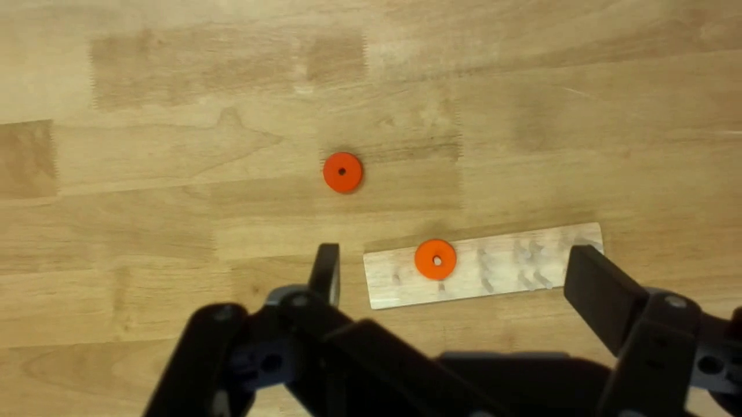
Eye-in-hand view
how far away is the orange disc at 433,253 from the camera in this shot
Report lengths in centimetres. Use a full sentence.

The distance from the camera to the orange disc at 433,253 is 38.7 cm.

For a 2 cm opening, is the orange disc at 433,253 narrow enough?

No.

